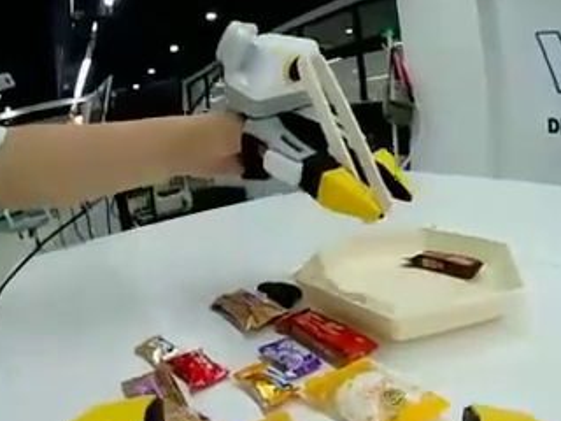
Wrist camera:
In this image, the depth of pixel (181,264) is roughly 49 cm.
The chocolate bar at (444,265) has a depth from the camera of 34 cm.
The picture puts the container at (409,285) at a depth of 34 cm.
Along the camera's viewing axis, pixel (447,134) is 243 cm out.
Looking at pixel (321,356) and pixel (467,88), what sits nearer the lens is pixel (321,356).
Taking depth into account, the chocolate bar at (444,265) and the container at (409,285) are 5 cm apart.
